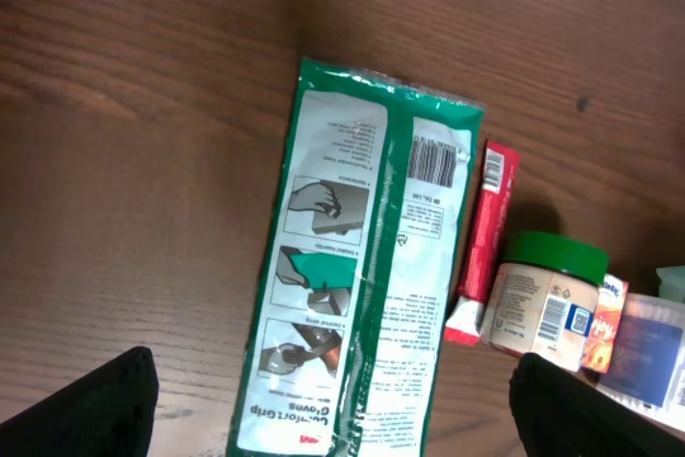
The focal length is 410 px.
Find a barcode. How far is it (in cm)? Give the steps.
Position in the image: (433, 154)
Edges: (427, 182), (437, 141)
Size in pixels = √((437 − 427)² + (182 − 141)²) = 42 px
Actual size ≈ 3.0 cm
Depth = focal length × actual size ÷ size in pixels = 410 × 3.0 ÷ 42 = 29.3 cm
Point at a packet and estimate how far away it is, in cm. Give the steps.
Position in the image: (334, 394)
Edges: (267, 257), (447, 292)
Size in pixels = √((447 − 267)² + (292 − 257)²) = 183 px
Actual size ≈ 13.1 cm
Depth = focal length × actual size ÷ size in pixels = 410 × 13.1 ÷ 183 = 29.3 cm
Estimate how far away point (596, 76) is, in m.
0.351
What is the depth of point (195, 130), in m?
0.269
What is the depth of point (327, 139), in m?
0.275
